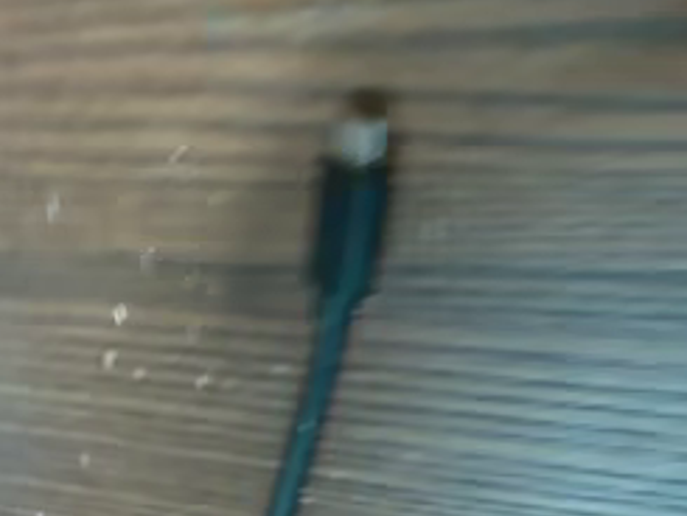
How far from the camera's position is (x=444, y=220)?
139 mm

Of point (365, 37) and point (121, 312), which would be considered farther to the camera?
point (121, 312)

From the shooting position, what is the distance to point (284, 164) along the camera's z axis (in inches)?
5.77

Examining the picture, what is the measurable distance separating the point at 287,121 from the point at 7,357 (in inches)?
3.37

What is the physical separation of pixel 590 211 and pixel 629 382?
0.03m

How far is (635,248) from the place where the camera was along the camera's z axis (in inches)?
5.09

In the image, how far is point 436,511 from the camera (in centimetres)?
16.0

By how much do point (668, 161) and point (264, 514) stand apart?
10.2 cm

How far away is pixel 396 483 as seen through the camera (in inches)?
6.36

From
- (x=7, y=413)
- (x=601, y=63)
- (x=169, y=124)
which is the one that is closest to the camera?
(x=601, y=63)

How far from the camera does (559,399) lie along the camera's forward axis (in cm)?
14.3

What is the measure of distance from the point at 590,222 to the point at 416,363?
0.04 meters

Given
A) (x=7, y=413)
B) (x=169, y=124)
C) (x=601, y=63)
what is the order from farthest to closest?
1. (x=7, y=413)
2. (x=169, y=124)
3. (x=601, y=63)

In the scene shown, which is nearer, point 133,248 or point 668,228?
point 668,228

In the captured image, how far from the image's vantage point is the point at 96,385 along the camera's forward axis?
0.18 meters

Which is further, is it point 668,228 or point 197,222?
point 197,222

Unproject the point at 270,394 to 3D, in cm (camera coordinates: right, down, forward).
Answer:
(-1.3, 2.5, 16.5)

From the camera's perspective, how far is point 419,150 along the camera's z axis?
137 mm

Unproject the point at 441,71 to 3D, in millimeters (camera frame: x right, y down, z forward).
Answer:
(14, -27, 131)

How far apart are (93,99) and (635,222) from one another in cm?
9.1

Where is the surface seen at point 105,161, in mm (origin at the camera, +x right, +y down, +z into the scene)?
(-41, -17, 160)

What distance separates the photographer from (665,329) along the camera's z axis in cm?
13.2

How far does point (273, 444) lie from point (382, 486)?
0.072ft
